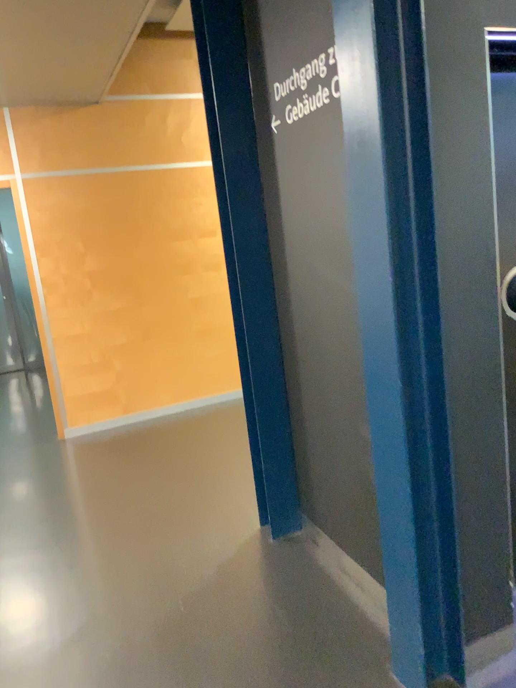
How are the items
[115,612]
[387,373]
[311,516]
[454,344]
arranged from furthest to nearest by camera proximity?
[311,516]
[115,612]
[454,344]
[387,373]

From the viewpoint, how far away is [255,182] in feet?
7.99

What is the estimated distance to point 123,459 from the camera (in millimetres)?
3889

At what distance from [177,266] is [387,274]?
359 centimetres

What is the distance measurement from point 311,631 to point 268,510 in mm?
722

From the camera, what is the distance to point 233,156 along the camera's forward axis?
2.40m

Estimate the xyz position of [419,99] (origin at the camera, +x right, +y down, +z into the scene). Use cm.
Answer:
(42, -62, 149)

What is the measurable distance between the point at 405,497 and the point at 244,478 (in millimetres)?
1818

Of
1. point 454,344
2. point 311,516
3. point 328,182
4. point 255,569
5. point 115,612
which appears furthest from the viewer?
point 311,516

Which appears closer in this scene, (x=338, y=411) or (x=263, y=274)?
(x=338, y=411)

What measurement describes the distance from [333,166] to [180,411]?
133 inches

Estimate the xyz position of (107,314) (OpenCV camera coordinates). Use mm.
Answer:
(-1229, -181, 4699)

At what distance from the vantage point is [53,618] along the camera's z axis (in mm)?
2281

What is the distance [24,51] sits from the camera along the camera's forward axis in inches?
124

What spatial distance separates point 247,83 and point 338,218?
2.68 ft

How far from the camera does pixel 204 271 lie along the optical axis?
497 cm

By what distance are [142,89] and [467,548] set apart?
4180mm

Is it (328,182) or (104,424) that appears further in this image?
(104,424)

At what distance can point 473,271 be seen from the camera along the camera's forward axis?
64.1 inches

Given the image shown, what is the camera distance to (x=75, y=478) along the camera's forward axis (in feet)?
12.0

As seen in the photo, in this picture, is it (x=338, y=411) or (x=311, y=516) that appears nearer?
(x=338, y=411)

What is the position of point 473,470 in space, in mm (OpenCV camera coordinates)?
(651, 403, 1718)

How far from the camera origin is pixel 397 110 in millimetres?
1488
